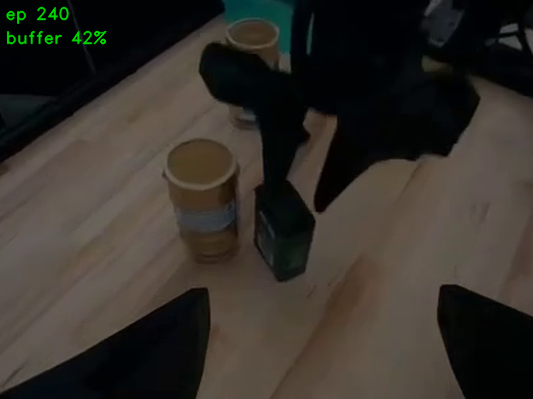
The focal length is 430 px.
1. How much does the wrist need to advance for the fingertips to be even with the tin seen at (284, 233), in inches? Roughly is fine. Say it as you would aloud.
nine inches
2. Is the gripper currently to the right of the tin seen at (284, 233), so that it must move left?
yep
